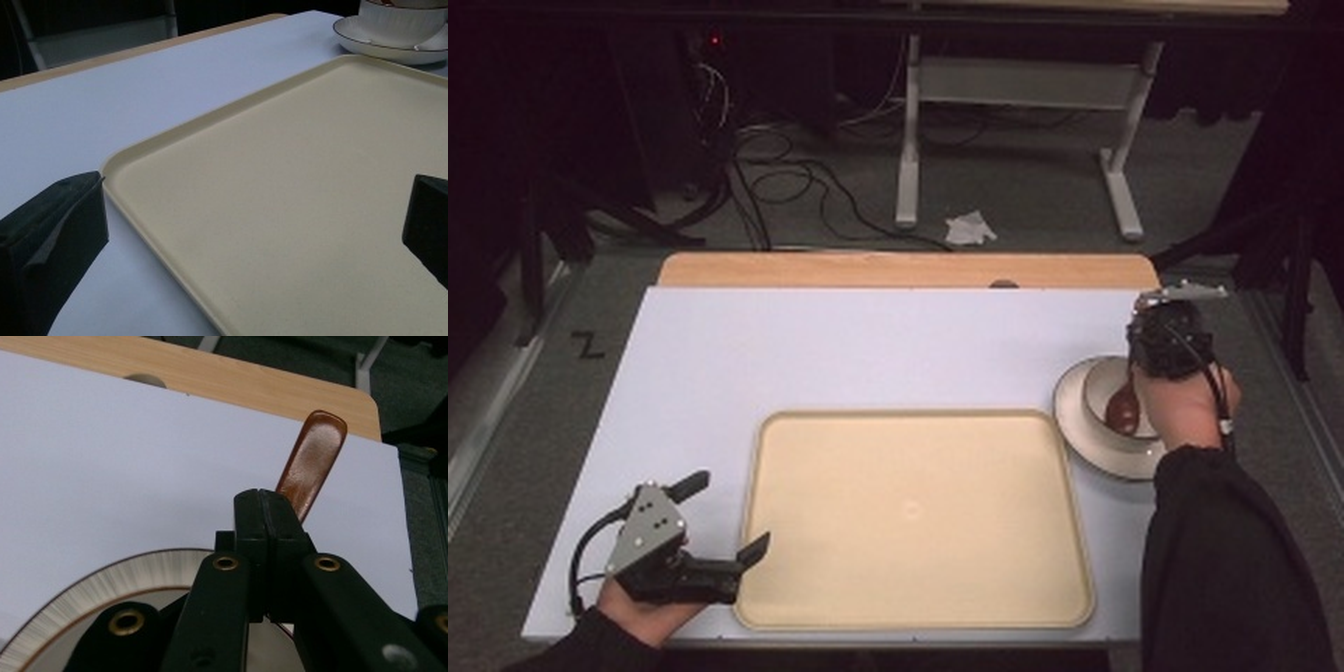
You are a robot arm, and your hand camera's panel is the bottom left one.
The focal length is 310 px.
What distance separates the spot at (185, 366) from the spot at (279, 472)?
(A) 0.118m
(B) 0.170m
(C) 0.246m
B

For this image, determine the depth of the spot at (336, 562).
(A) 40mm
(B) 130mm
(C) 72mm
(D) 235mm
C

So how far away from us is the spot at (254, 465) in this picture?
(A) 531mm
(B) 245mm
B

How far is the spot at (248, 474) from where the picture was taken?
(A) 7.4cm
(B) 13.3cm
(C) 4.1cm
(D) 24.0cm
D

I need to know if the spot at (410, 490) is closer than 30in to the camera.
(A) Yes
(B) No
B

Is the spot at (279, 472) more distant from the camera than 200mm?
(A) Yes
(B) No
A

